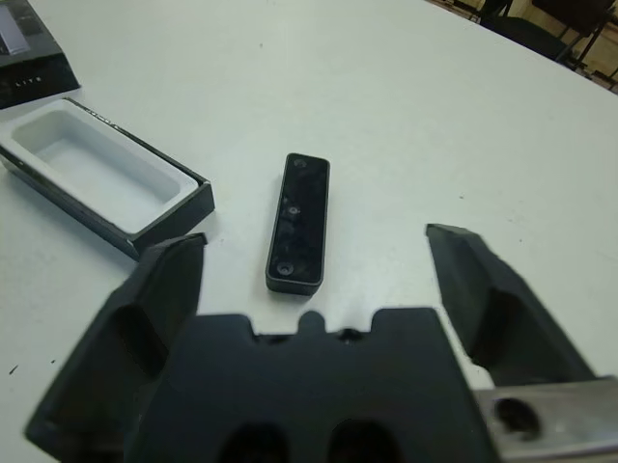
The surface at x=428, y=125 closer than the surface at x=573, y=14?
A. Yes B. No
A
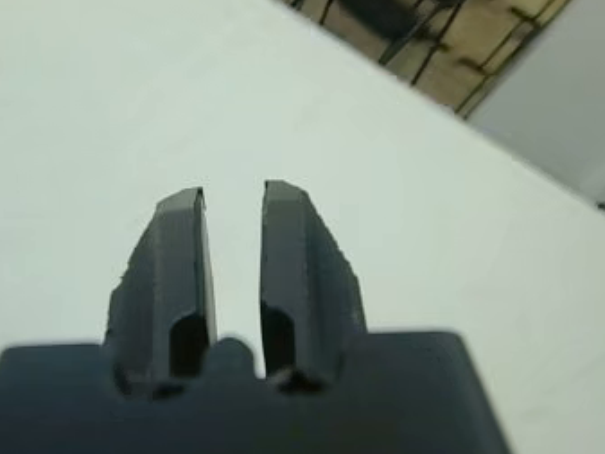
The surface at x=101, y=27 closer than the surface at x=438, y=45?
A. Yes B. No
A
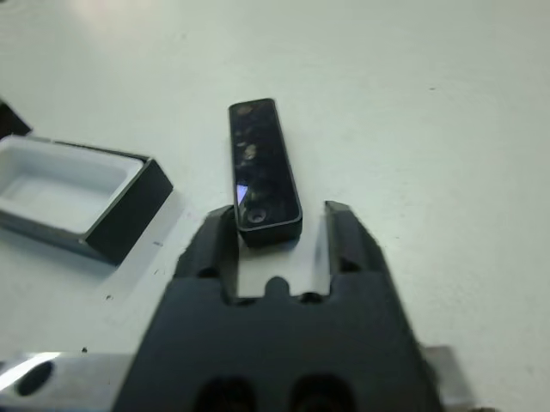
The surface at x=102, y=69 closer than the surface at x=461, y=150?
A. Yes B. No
B
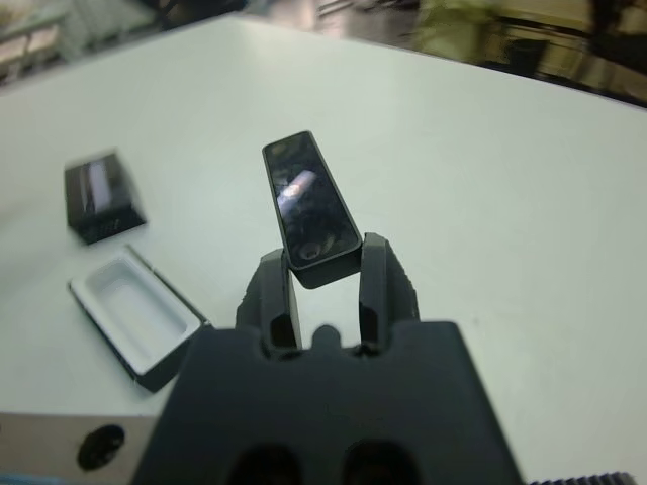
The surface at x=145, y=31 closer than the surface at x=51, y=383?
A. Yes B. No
B
